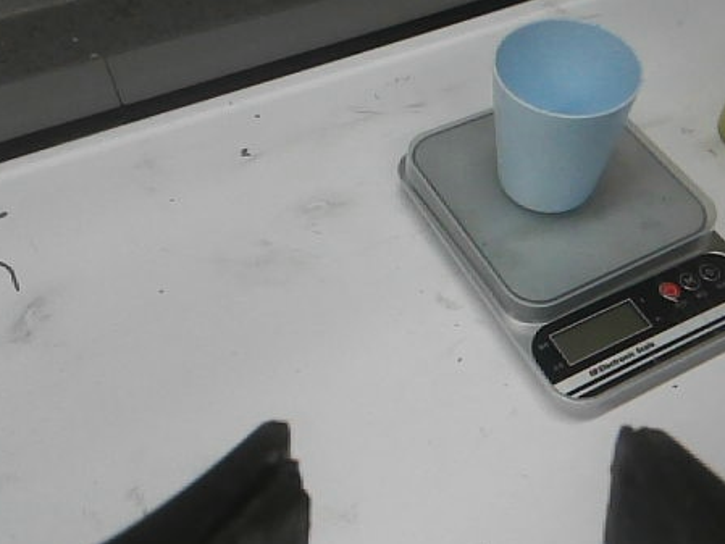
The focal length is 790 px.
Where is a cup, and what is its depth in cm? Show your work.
Position in the image: (565, 83)
Endpoints: (566, 20), (566, 210)
Size in pixels = 210 - 20 = 190 px
Actual size ≈ 10.0 cm
Depth = focal length · actual size / size in pixels = 790 · 10.0 / 190 = 41.6 cm
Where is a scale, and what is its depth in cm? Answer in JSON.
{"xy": [619, 292], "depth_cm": 43.7}
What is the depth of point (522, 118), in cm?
38.9
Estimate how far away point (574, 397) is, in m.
0.399
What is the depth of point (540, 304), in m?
0.413
